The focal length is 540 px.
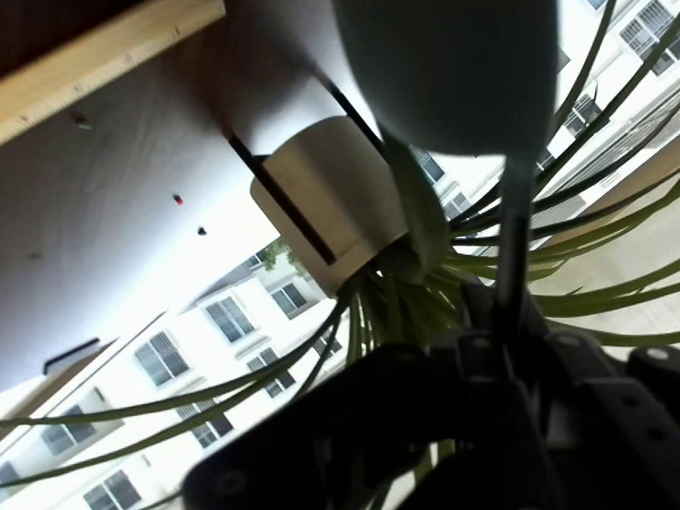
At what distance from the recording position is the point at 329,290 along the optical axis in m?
0.374

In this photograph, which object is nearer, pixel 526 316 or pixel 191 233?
pixel 526 316

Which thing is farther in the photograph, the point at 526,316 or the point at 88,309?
the point at 88,309

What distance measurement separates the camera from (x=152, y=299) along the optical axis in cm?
56.9

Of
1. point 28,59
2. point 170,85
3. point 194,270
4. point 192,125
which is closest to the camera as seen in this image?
point 28,59

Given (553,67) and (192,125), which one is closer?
(553,67)

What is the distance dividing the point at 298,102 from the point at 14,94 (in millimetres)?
205

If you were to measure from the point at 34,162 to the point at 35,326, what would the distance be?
207mm

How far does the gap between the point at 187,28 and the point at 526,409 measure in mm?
241

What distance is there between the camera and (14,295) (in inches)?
15.07

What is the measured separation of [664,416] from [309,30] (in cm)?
30.6

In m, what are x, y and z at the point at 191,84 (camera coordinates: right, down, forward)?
(-0.081, -0.094, 0.308)

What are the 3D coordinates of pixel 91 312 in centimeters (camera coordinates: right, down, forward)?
(-21.6, 5.1, 49.6)

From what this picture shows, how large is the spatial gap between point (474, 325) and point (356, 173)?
0.816 feet

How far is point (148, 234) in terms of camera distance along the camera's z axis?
0.433 meters

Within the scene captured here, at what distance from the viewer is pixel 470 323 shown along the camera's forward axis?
0.142 metres

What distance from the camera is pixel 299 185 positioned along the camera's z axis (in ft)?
1.210

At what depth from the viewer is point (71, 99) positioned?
0.838 feet

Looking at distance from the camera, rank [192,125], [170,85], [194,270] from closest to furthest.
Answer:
[170,85] → [192,125] → [194,270]

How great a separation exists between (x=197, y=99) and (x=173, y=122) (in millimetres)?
20

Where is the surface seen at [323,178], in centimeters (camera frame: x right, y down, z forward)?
(-1.0, -5.2, 36.9)

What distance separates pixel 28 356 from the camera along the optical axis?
0.485 m

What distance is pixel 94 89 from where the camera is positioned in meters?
0.265
